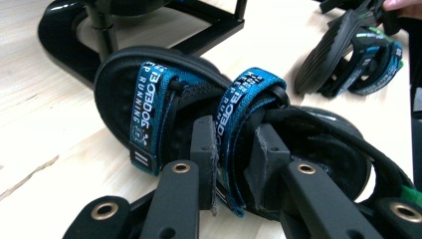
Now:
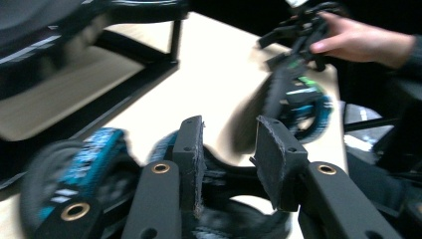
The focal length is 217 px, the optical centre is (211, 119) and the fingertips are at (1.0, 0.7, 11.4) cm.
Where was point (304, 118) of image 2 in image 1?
[372, 60]
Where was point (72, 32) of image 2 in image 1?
out of view
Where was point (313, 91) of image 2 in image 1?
[382, 38]
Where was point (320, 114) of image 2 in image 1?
[390, 61]
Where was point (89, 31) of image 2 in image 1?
out of view
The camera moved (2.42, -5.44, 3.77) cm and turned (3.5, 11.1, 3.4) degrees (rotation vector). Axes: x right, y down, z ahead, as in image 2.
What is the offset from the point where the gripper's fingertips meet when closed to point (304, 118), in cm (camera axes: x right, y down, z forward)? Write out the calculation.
Same point in image 1: (372, 60)
Lens distortion: small
Without the rotation = (372, 60) rotated by (-3.5, -11.1, -3.4) degrees = (310, 73)
Parallax in y = 73 - 118 = -45 px
Pixels from centre = 73 - 119 = -46 px
Depth = (focal length × move down - pixels from centre × move ahead) / parallax = (217 × (-5.44) - (-46) × 3.77) / (-45) = (-1180.48 - (-173.42)) / (-45) = -1007.06 / (-45) = 22.4 cm
Right of the camera = (x - centre x) × depth / focal length = (304 - 211) × 22.4 / 217 = 9.6 cm
Down from the camera = (y - centre y) × depth / focal length = (118 - 119) × 22.4 / 217 = -0.1 cm
From the fingertips = (right, down, depth) - fingertips = (9.6, -0.1, 22.4) - (1.0, 0.7, 11.4) = (8.6, -0.8, 11.0) cm
If I closed now, would that point be between the fingertips? no
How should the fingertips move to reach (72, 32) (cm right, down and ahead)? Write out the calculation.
Same point in image 1: out of view, so can't triangulate
Estimated depth ≈ 14.5 cm
Right of the camera = (x - centre x) × depth / focal length = (72 - 211) × 14.5 / 217 = -9.3 cm
Down from the camera = (y - centre y) × depth / focal length = (32 - 119) × 14.5 / 217 = -5.8 cm
From the fingertips = (right, down, depth) - fingertips = (-9.3, -5.8, 14.5) - (1.0, 0.7, 11.4) = (-10.3, -6.5, 3.1) cm
If I closed now, would that point be between the fingertips? no
